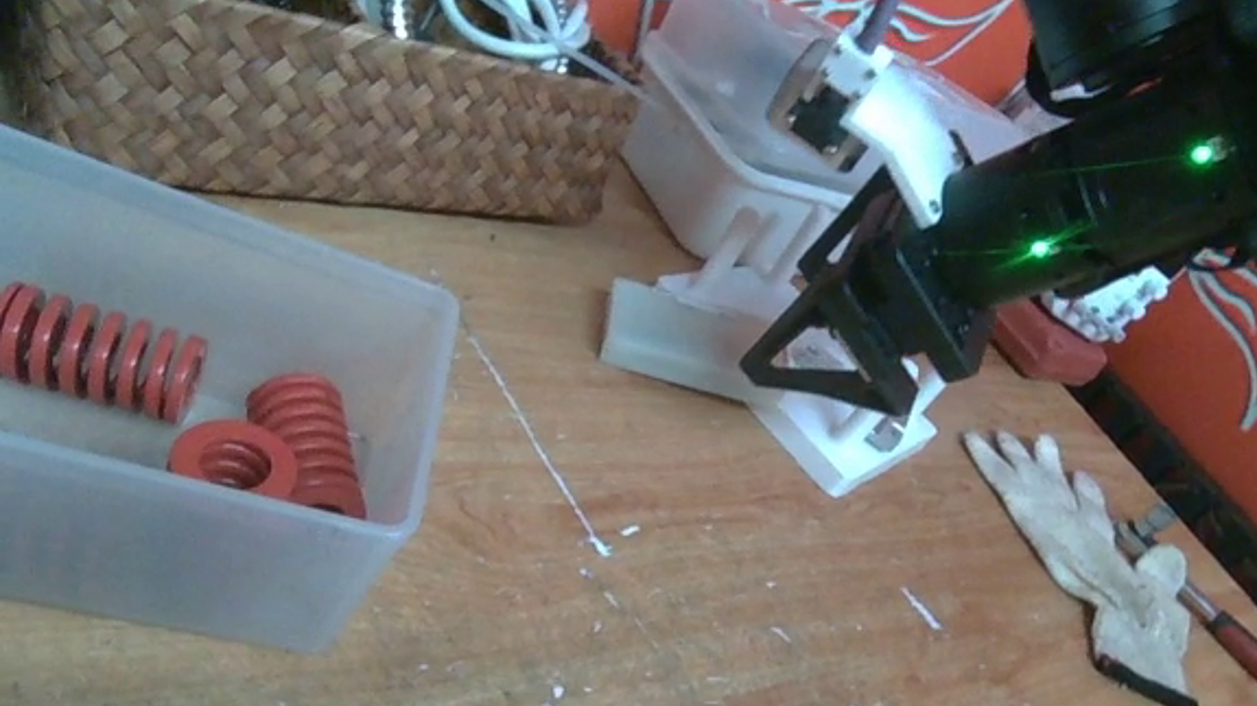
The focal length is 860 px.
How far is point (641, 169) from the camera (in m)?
0.583
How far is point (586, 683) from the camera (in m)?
0.294
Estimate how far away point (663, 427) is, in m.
0.417
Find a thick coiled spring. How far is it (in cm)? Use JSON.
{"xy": [138, 368], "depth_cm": 25.9}
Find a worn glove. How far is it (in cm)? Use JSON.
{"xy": [1140, 617], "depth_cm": 50.8}
